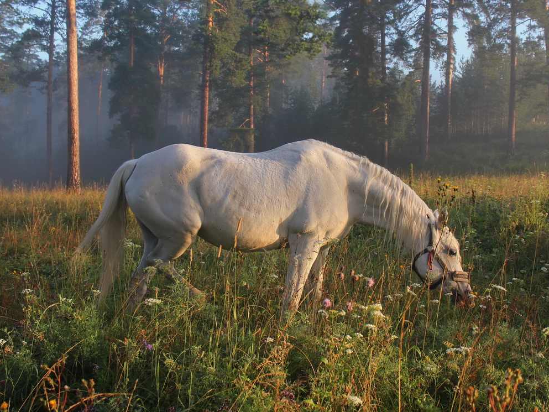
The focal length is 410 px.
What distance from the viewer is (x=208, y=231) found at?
382 centimetres

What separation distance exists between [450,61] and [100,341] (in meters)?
32.6

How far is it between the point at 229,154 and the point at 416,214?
6.45 feet

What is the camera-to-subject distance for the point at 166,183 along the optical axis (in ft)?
12.1

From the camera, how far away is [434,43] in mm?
23095

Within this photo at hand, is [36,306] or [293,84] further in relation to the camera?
[293,84]

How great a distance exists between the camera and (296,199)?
150 inches

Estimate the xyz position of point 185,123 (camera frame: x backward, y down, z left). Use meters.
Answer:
(-60.18, -12.12, 13.07)

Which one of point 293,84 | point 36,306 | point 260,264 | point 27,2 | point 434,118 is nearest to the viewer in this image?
point 36,306

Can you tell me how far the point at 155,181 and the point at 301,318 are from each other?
1848 millimetres

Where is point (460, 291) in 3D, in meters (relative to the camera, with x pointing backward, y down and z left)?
(-3.84, 0.81, -1.77)

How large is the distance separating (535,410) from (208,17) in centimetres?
2100

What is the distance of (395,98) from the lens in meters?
24.0

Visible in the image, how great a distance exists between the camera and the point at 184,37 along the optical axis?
120 ft

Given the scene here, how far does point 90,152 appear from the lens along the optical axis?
49.7 m

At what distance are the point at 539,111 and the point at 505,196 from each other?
1116 inches

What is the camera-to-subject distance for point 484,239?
599 centimetres

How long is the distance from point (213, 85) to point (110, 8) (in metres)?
11.0

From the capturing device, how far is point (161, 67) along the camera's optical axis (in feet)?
120

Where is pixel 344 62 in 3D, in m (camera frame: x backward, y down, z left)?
(-27.34, -9.69, -4.70)

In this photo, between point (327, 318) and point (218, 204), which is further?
point (218, 204)

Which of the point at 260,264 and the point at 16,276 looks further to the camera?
the point at 260,264

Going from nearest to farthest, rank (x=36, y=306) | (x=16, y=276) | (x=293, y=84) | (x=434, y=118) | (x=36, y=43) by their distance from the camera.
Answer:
(x=36, y=306) → (x=16, y=276) → (x=36, y=43) → (x=434, y=118) → (x=293, y=84)
